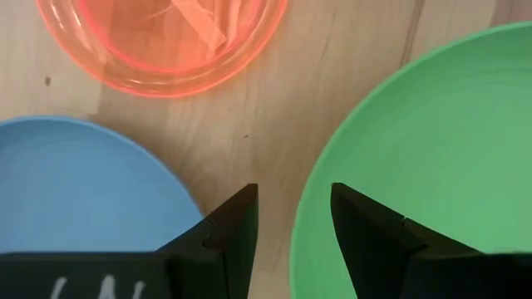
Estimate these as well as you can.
* **claw tip to the light green plate located at (432, 158) distance:** 4.5 in
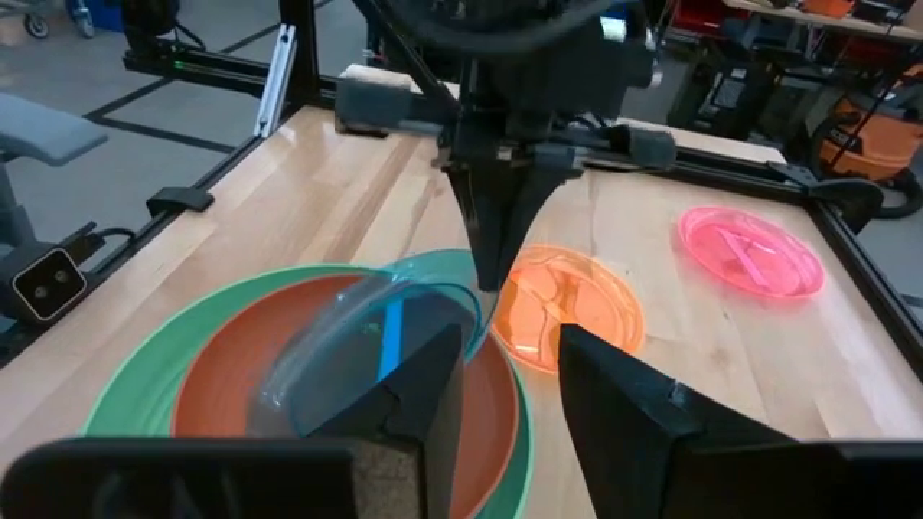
* **claw tip to the small orange plate located at (567, 312) distance:** 13.1 in
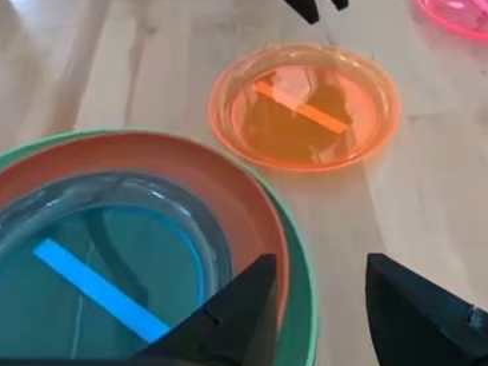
* **claw tip to the small cyan plate located at (78, 286) distance:** 7.0 in
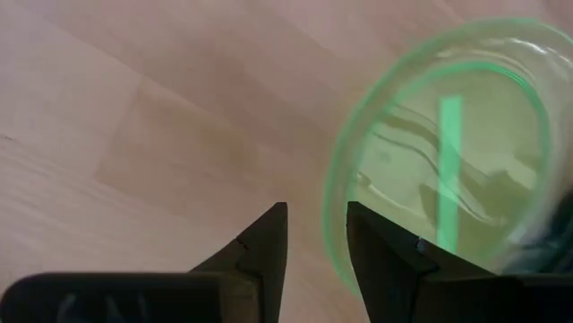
* **claw tip to the small lime plate located at (448, 147) distance:** 3.5 in
